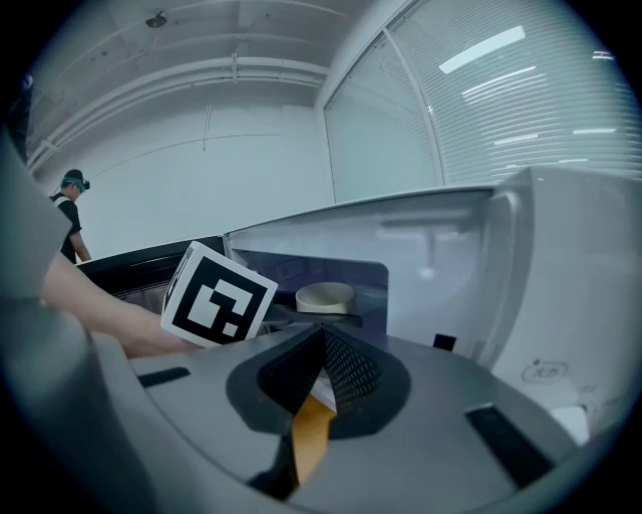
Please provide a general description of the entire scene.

A wide-angle view shows a gripper with dark, textured inner surfaces in the foreground, with a yellowish-orange strip between them. Beyond it are a hand or forearm beside a white cube bearing a black-and-white marker, a pale round container, and a white open compartment. In the background, a person in dark clothing and headgear stands at the left of a white-walled room, and large windows with blinds appear at the right.

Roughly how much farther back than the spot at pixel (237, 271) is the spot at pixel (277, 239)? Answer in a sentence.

Taking the spot at pixel (237, 271) as the reference, the spot at pixel (277, 239) is farther away by 35 mm.

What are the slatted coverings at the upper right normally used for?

Blocking light and providing privacy

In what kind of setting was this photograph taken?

An indoor room with white walls

